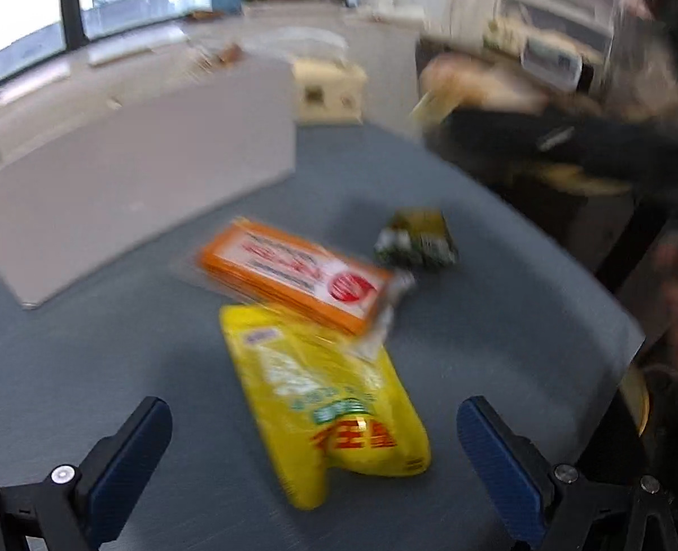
Comparing how far the surface at [483, 246] and the yellow pouch near [329, 405] are from the camera, the nearer is the yellow pouch near [329, 405].
The camera sees the surface at [350, 451] at a depth of 144 millimetres.
The z-distance from the camera to the surface at [327, 65] is 383 millimetres.
